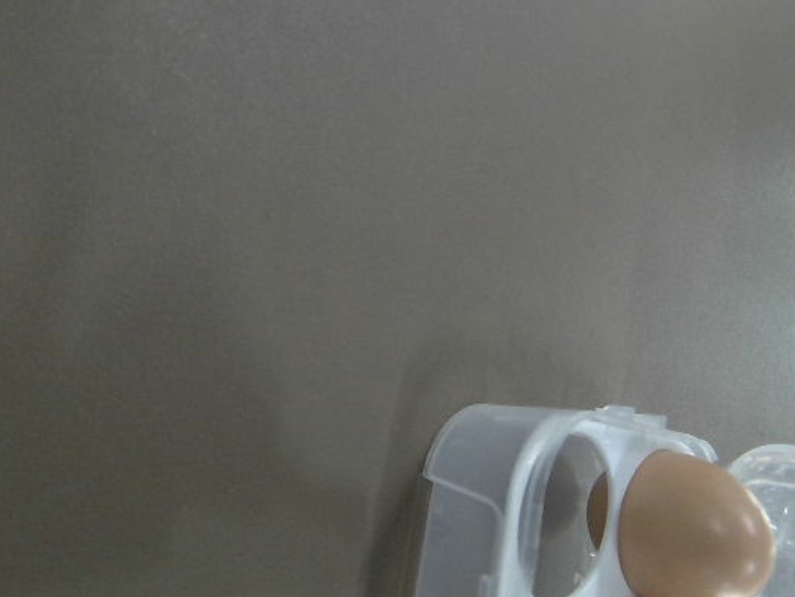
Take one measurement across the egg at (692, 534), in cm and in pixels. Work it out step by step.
Real size ≈ 4.1 cm
Endpoints: (619, 518), (774, 552)
Apparent size = sqrt((774 - 619)^2 + (552 - 518)^2) = 159 px
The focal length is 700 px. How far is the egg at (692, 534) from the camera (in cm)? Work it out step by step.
Depth = focal length * real size / apparent size = 700 * 4.1 / 159 = 18.1 cm
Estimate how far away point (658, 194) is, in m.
0.28
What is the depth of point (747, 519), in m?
0.19
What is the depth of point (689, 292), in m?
0.30
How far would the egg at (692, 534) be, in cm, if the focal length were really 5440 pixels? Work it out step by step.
Depth = focal length * real size / apparent size = 5440 * 4.1 / 159 = 140.3 cm
